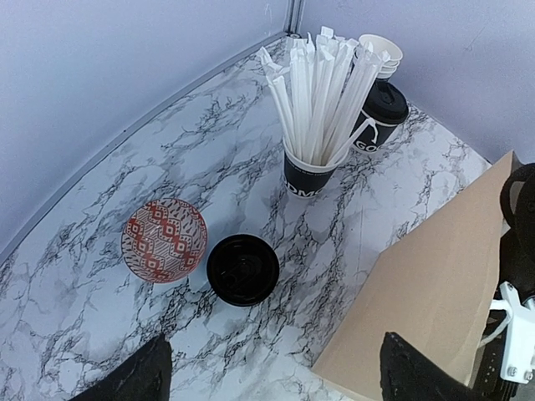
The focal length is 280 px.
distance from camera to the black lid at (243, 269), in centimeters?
35.6
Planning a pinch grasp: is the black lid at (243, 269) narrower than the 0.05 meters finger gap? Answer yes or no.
No
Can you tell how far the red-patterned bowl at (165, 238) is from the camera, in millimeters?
388
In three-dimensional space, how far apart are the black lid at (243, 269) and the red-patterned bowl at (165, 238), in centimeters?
12.8
